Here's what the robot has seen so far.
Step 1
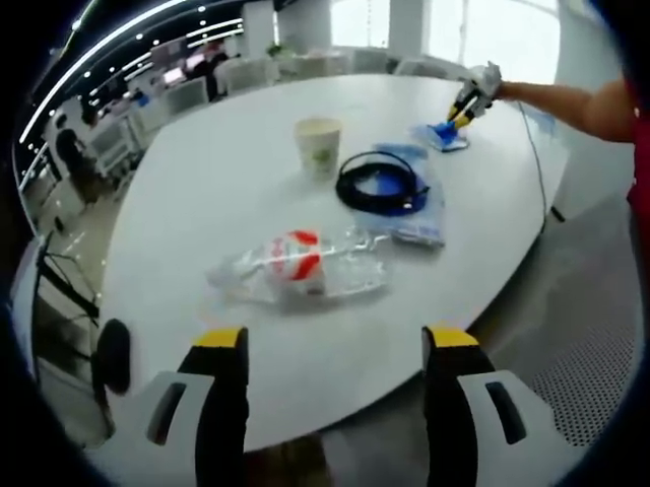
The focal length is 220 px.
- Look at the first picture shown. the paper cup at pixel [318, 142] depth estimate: 26.4 centimetres
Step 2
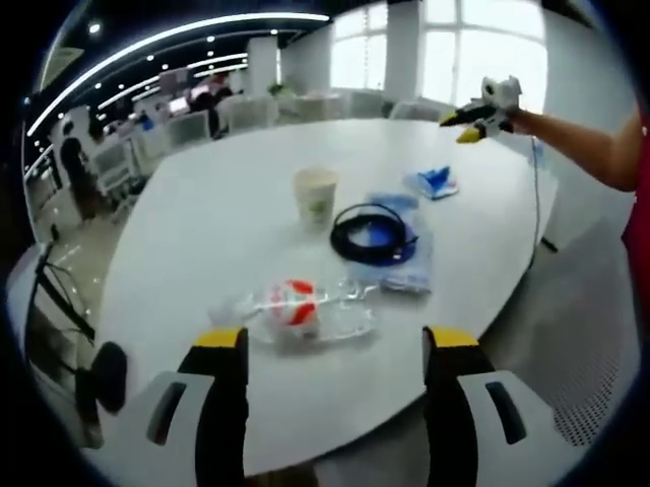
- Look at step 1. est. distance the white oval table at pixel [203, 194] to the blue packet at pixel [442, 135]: 49.3 centimetres
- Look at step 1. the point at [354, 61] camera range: 178.5 centimetres
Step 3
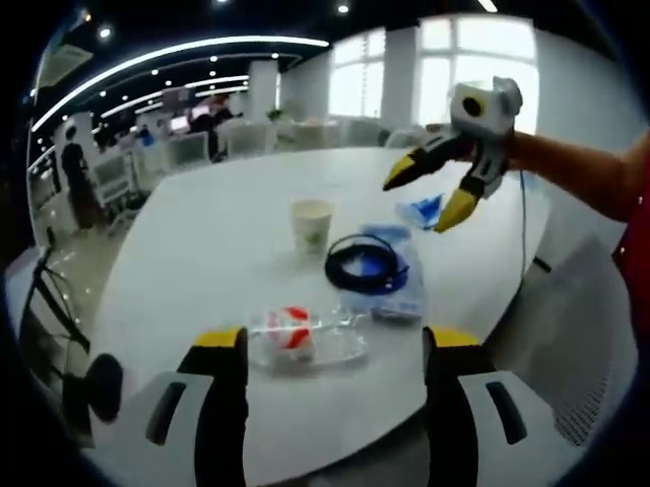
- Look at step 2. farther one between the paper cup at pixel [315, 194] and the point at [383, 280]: the paper cup at pixel [315, 194]
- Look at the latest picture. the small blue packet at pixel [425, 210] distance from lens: 49.9 centimetres
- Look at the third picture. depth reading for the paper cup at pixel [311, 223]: 32.0 centimetres
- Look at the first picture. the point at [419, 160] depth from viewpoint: 32.7 centimetres
